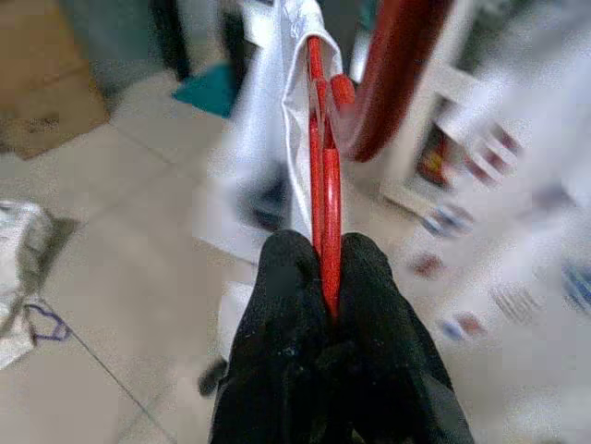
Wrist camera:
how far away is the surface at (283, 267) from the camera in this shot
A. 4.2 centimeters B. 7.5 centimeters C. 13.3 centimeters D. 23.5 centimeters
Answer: B
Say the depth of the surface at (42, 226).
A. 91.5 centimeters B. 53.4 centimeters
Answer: A
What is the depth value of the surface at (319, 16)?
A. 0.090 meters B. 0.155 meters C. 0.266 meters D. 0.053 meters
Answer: B
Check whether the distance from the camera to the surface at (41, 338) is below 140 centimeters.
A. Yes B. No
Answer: A
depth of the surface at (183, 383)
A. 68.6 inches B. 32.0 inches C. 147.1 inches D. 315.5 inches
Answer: B
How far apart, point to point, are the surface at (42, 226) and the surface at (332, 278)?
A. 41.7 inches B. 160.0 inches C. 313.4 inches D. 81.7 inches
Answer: A
